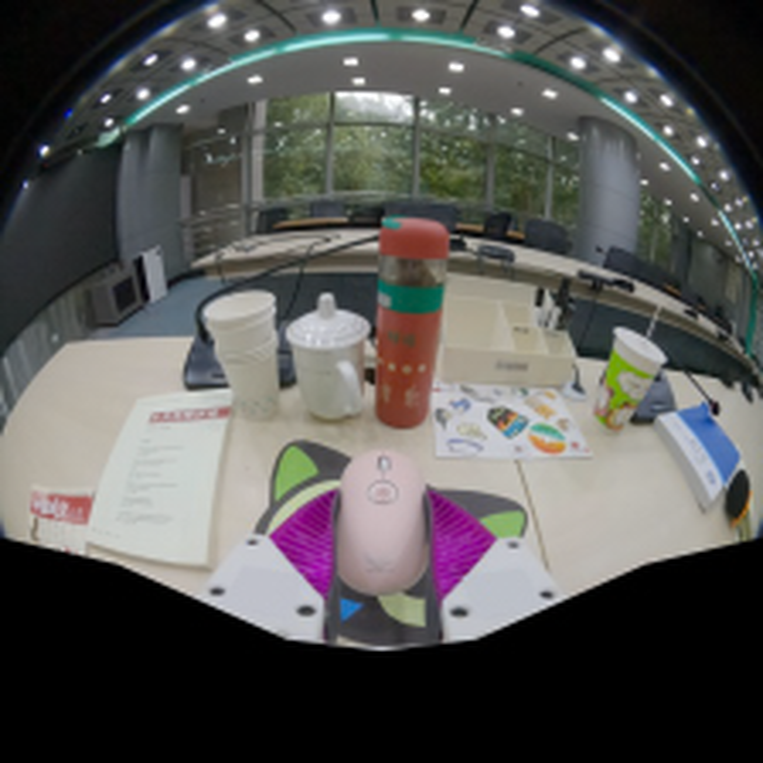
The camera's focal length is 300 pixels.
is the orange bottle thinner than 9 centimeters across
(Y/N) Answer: Y.
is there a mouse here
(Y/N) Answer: Y.
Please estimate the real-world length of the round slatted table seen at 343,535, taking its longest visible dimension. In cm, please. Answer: I can't find the round slatted table in this picture.
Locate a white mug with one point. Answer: 328,359
